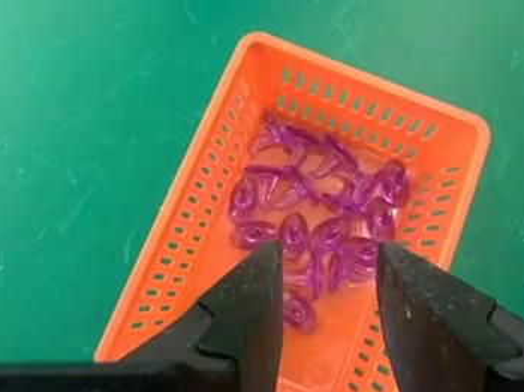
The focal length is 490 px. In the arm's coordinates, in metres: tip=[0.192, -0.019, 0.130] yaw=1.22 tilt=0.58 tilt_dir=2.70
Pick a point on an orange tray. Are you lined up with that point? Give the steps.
Orange tray: at (208, 189)
Going straight down, the gripper lands at: (294, 277)
Gap right in the picture: about -0.041 m
Gap up in the picture: about 0.039 m
Picture right, in the arm's axes = (cos(yaw), sin(yaw)) = (cos(1.22), sin(1.22)) = (0.344, 0.939)
Picture up, in the arm's axes = (-sin(yaw), cos(yaw)) = (-0.939, 0.344)
Move = gap right * picture right + gap up * picture up = -0.041 * (0.344, 0.939) + 0.039 * (-0.939, 0.344) = (-0.051, -0.025) m
New position = tip + move = (0.192, -0.019) + (-0.051, -0.025) = (0.141, -0.044) m
Length of the move = sqrt((-0.051)^2 + (-0.025)^2) = 0.057 m
Lined up (within 0.02 m)? 0.057 >= 0.02, so no
